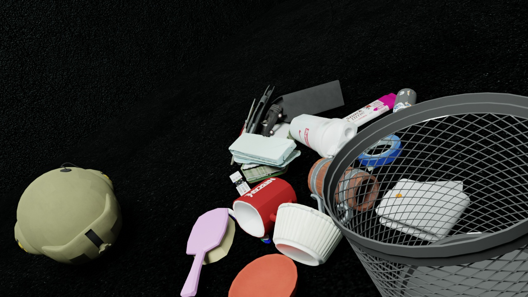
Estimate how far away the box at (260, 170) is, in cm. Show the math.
Edge pixels: (289, 125), (245, 177)
Physical span across the view ≈ 18.0 cm
Apparent span = √((289 − 245)² + (177 − 125)²) = 68 px
Focal length ≈ 380 px
Depth = focal length × physical span / apparent span = 380 × 18.0 / 68 = 100.6 cm
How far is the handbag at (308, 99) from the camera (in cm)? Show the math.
Edge pixels: (274, 103), (339, 82)
Physical span across the view ≈ 20.2 cm
Apparent span = √((339 − 274)² + (103 − 82)²) = 68 px
Depth = focal length × physical span / apparent span = 380 × 20.2 / 68 = 112.9 cm
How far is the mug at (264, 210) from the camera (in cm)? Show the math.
Edge pixels: (239, 226), (293, 189)
Physical span across the view ≈ 12.6 cm
Apparent span = √((293 − 239)² + (226 − 189)²) = 65 px
Depth = focal length × physical span / apparent span = 380 × 12.6 / 65 = 73.7 cm
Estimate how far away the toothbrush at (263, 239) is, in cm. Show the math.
Edge pixels: (227, 210), (271, 241)
Physical span across the view ≈ 11.4 cm
Apparent span = √((271 − 227)² + (241 − 210)²) = 54 px
Depth = focal length × physical span / apparent span = 380 × 11.4 / 54 = 80.2 cm
